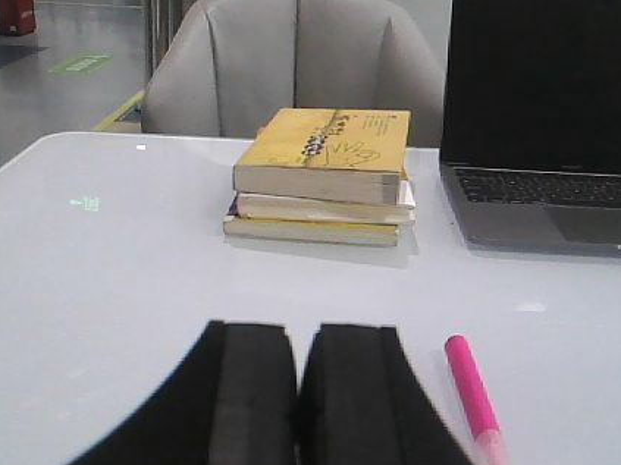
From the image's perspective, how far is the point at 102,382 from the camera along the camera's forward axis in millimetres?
432

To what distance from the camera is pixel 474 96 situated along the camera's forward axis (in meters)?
0.80

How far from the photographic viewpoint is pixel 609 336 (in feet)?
1.65

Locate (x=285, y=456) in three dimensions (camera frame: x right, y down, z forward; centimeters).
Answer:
(-0.3, 2.6, 8.3)

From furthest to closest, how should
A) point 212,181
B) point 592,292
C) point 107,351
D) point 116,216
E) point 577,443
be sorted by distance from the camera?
point 212,181
point 116,216
point 592,292
point 107,351
point 577,443

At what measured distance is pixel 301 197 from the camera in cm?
62.1

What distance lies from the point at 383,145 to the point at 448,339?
25.1 cm

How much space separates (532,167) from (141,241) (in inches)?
17.57

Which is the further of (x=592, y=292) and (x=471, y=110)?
(x=471, y=110)

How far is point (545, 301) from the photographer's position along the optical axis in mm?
546

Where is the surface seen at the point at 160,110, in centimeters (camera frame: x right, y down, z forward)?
(-21.9, -17.8, 104.7)

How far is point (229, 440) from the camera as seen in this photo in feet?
0.28

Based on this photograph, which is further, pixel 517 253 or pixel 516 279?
pixel 517 253

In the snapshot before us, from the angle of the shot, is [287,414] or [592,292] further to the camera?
[592,292]

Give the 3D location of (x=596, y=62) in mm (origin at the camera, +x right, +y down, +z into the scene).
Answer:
(310, -185, 785)

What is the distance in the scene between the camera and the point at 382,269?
585mm

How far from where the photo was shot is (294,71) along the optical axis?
1168 mm

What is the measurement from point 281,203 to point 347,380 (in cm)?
53.0

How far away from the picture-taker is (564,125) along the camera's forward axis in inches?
31.54

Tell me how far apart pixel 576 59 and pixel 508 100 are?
82 millimetres

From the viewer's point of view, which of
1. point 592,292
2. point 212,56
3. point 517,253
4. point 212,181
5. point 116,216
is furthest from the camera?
point 212,56

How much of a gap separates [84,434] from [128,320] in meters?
0.12

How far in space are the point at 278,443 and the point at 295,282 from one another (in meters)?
0.47
